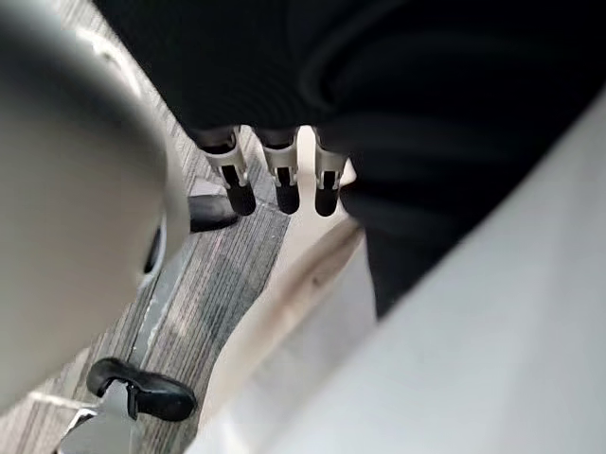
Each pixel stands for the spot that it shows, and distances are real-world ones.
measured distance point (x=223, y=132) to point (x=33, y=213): 66 mm
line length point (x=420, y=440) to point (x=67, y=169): 134 mm
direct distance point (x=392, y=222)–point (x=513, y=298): 32 mm
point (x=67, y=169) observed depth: 97 mm
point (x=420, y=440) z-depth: 71 mm
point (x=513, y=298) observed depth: 66 mm
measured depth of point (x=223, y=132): 92 mm
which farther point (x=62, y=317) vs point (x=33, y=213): point (x=62, y=317)
